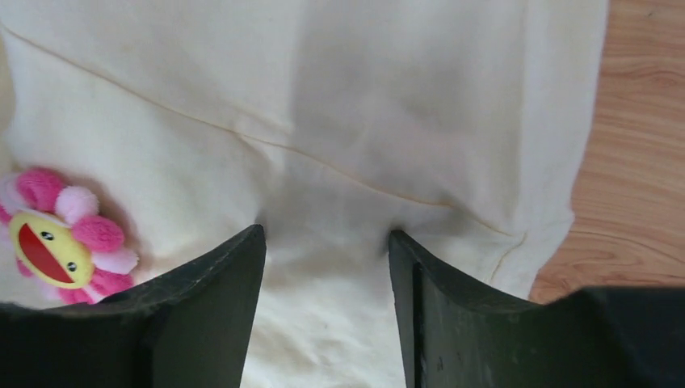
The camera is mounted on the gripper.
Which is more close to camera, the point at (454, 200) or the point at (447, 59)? the point at (447, 59)
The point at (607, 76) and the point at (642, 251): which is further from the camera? the point at (642, 251)
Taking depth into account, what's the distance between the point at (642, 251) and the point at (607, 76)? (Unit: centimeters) 8 cm
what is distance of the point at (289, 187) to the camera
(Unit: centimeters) 14 cm
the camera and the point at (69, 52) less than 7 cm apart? no
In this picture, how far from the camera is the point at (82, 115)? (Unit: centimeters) 13 cm
